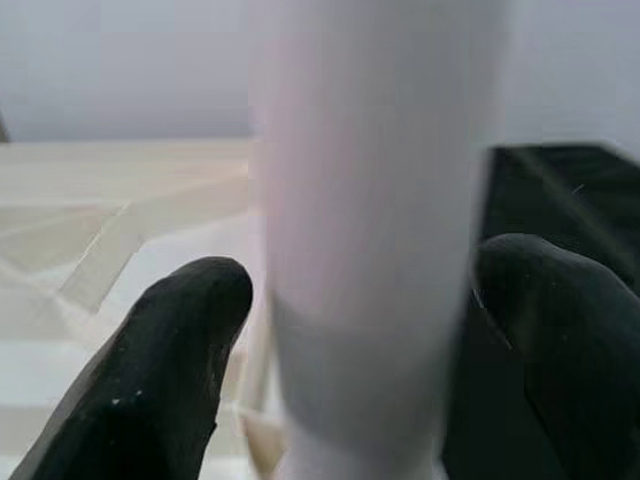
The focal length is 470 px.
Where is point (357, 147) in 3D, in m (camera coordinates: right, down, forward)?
(0.005, -0.013, 0.067)

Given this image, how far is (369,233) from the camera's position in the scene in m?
0.074

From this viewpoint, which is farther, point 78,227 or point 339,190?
point 78,227

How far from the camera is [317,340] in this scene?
0.084 metres

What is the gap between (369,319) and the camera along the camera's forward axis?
0.080 metres

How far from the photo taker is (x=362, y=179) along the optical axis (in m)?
0.070

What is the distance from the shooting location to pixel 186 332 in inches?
2.72

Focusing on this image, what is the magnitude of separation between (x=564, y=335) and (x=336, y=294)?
0.116 ft

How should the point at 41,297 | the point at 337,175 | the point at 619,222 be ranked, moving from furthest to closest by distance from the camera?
1. the point at 619,222
2. the point at 41,297
3. the point at 337,175

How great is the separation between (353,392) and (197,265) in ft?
0.121

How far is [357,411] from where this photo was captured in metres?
0.087

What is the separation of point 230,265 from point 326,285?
1.8 cm

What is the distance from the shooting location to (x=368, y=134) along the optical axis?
6.6cm

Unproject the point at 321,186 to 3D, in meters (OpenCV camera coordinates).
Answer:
(0.000, -0.008, 0.073)

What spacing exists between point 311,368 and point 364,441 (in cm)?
1.8

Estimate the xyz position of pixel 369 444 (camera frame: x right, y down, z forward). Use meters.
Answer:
(0.009, 0.039, 0.090)

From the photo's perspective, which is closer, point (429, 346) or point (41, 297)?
point (429, 346)

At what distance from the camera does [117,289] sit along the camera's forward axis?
0.213 m

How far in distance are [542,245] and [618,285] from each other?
16 mm

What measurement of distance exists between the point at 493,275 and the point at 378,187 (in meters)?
0.030

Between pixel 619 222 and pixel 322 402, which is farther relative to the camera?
pixel 619 222

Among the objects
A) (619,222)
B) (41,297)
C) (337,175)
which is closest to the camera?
(337,175)

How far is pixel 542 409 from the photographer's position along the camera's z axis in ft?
0.244
